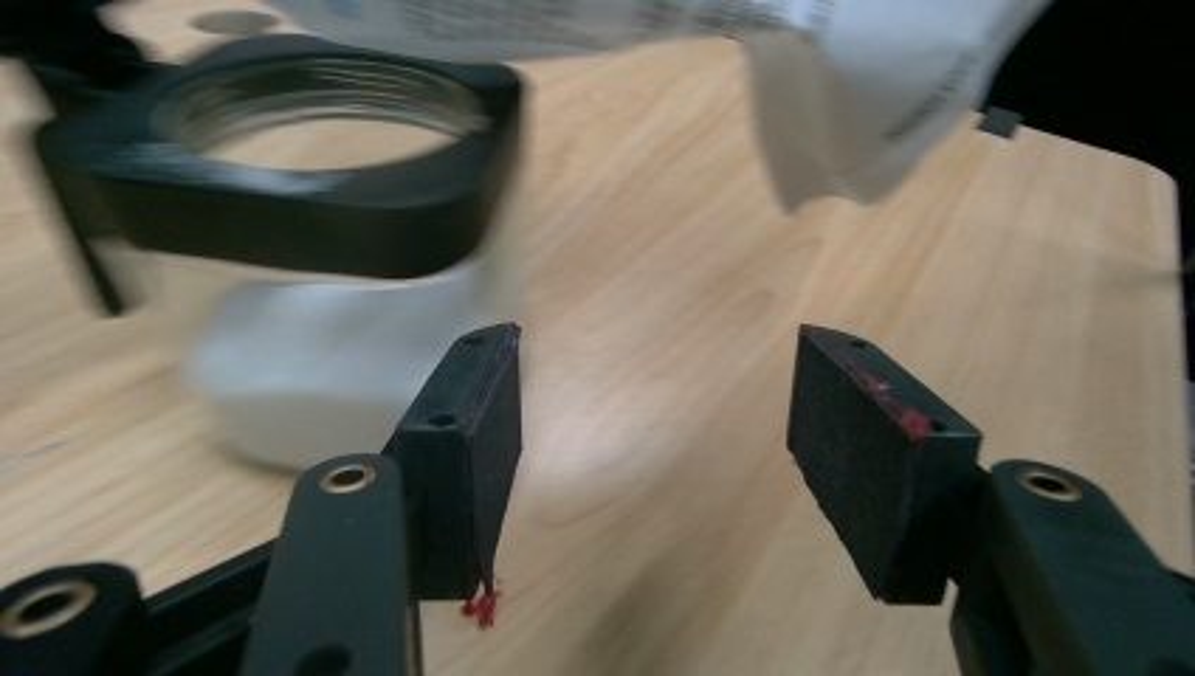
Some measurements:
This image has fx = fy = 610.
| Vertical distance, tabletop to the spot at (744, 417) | 0.00 metres |
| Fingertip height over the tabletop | 0.05 metres |
